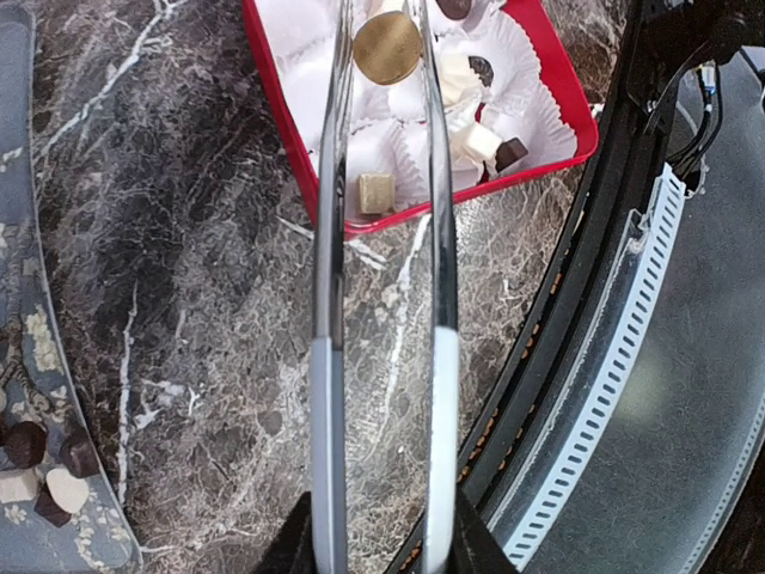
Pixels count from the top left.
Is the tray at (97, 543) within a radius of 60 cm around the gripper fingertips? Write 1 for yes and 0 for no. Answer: 1
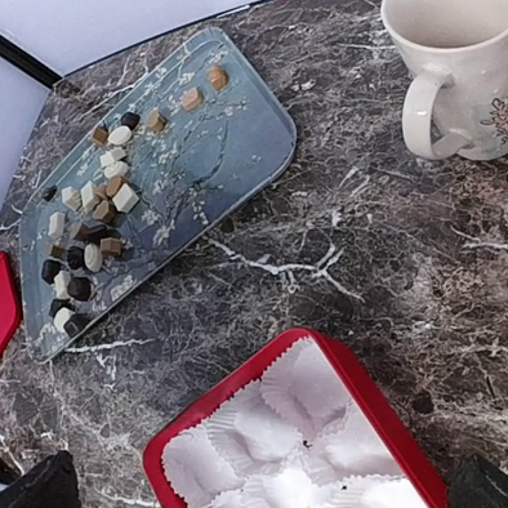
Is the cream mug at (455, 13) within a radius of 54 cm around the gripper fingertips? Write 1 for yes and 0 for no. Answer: 1
